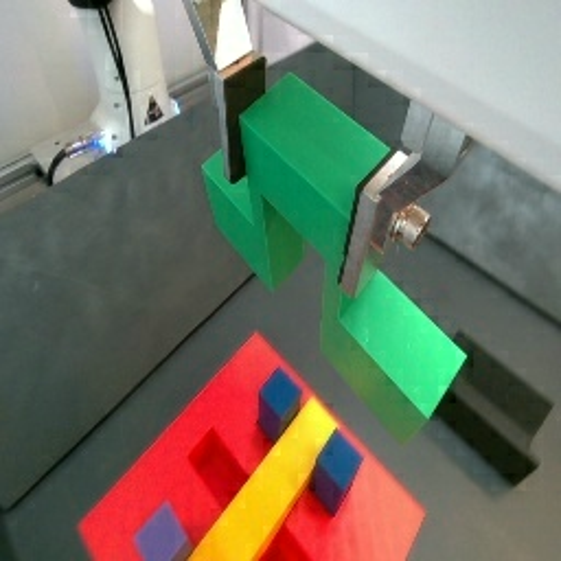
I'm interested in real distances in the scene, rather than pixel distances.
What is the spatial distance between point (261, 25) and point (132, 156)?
0.644 meters

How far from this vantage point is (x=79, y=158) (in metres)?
0.627

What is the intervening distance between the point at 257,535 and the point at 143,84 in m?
0.520

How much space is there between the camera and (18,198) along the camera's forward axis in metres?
0.698

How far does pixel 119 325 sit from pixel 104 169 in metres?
0.145

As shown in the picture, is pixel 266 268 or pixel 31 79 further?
pixel 31 79

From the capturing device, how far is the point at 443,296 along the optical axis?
0.538 metres

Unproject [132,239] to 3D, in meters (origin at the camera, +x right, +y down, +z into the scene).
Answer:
(-0.181, -0.041, 0.438)

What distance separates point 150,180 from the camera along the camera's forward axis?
1.482ft

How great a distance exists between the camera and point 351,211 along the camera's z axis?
12.0 cm

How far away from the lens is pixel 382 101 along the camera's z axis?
2.098 feet

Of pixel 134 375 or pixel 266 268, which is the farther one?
pixel 134 375

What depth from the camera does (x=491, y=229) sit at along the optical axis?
0.559m

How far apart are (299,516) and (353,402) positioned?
152 mm

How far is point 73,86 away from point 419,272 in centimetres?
76.1

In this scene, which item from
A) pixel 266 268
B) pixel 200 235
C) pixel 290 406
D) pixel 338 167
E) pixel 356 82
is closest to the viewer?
pixel 338 167

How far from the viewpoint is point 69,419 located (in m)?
0.393

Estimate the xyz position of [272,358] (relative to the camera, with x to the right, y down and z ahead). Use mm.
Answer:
(-1, 67, 408)

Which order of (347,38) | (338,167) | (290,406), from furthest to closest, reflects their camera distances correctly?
(290,406) > (338,167) > (347,38)

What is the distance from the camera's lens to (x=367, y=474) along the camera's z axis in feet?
1.121

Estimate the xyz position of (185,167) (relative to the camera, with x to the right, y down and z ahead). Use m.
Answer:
(-0.124, -0.121, 0.480)

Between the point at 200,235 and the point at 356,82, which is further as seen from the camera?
the point at 356,82

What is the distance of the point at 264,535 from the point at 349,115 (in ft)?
1.922
